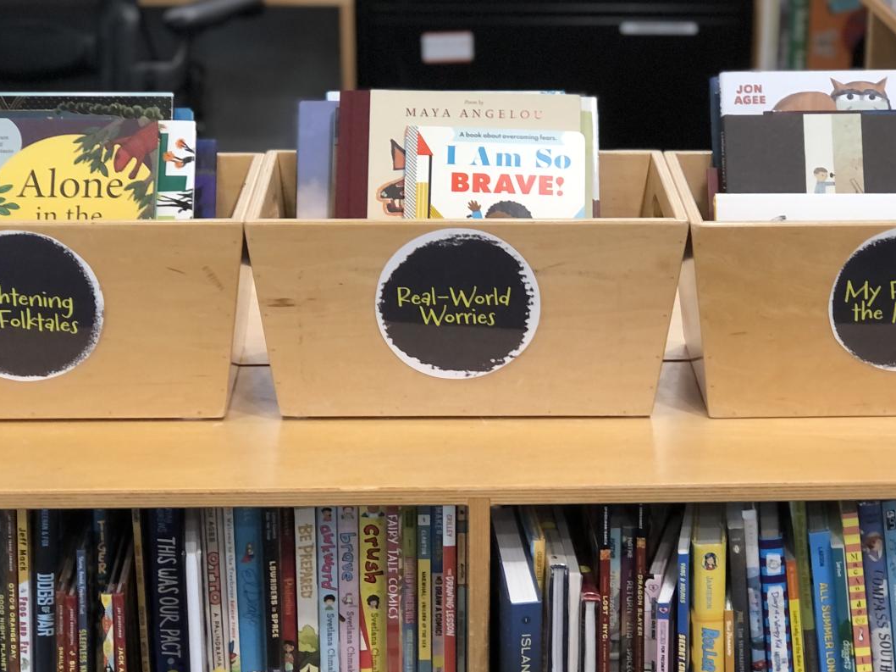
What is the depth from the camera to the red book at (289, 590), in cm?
133.3
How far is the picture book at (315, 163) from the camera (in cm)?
139.0
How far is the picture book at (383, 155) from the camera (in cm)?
135.1
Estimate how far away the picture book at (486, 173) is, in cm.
129.9
